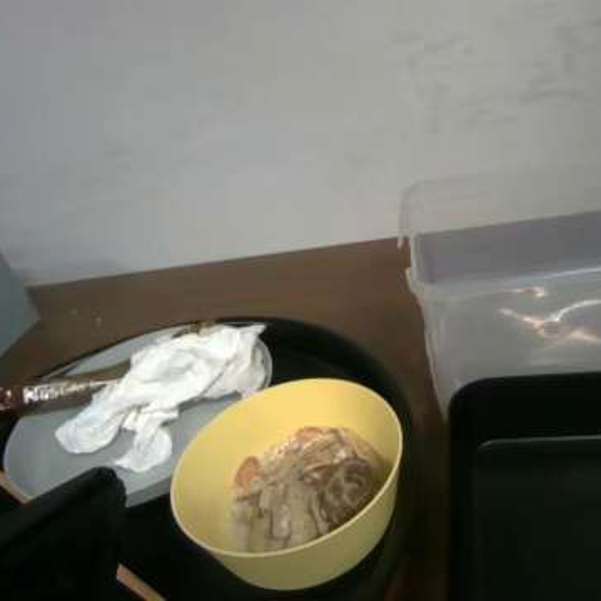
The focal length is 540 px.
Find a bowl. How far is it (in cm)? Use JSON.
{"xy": [301, 403], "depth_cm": 33.1}
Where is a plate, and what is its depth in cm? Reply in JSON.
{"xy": [44, 466], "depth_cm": 35.7}
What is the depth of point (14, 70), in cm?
55.9
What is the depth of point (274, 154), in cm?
59.0
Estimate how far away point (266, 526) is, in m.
0.277
